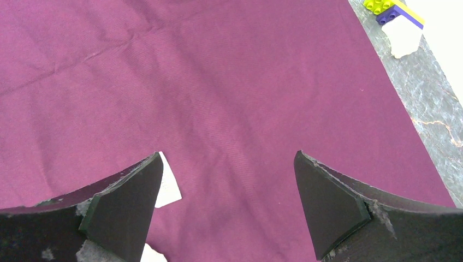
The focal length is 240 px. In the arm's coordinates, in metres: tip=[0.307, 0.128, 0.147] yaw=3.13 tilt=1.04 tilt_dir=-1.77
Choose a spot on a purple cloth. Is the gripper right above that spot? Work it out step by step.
Purple cloth: pixel (229, 83)
Spot straight below the gripper: (193, 159)
Error right in the image ≈ 0.042 m
Error up in the image ≈ 0.095 m
Image right, in the arm's axes = (cos(yaw), sin(yaw)) = (cos(3.13), sin(3.13)) = (-1.000, 0.012)
Image up, in the arm's axes = (-sin(yaw), cos(yaw)) = (-0.012, -1.000)
Move = error right * image right + error up * image up = 0.042 * (-1.000, 0.012) + 0.095 * (-0.012, -1.000) = (-0.043, -0.094) m
Target = tip + move = (0.307, 0.128) + (-0.043, -0.094) = (0.264, 0.034) m
Length of the move = sqrt((-0.043)^2 + (-0.094)^2) = 0.103 m
Lined up (within 0.02 m)? 0.103 >= 0.02, so no
